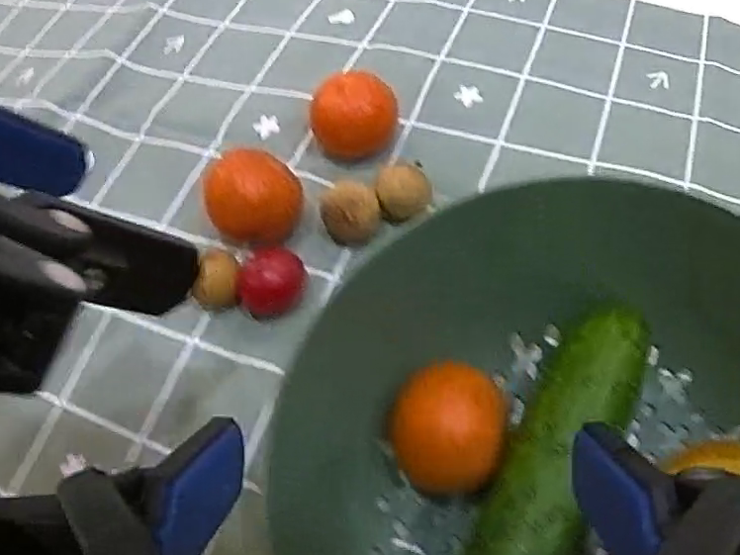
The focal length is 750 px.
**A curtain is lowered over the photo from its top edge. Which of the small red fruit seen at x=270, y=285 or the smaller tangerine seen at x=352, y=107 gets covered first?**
the smaller tangerine

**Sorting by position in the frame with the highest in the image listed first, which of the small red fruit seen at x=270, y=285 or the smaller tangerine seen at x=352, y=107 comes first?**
the smaller tangerine

